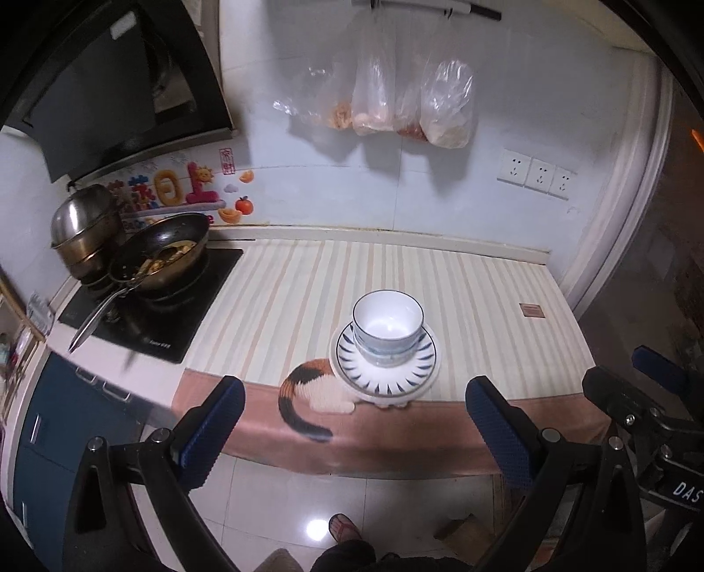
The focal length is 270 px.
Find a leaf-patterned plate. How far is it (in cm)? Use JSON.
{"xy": [382, 386], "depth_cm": 45.4}
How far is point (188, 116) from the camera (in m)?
0.450
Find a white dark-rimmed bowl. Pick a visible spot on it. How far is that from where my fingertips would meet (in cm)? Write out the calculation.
Where the fingertips would meet: pixel (356, 369), depth: about 13.1 cm
White dark-rimmed bowl: pixel (387, 318), depth: about 48.8 cm
Ahead = object depth - fingertip depth = 48.8 - 13.1 = 35.7 cm
Right of the fingertips: about 5.5 cm
Down from the fingertips: about 0.0 cm
Total distance = sqrt(ahead^2 + right^2 + down^2) = sqrt(35.7^2 + 5.5^2 + 0.0^2) = 36.1 cm
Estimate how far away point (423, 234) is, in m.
0.783
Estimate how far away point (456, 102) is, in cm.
39.2
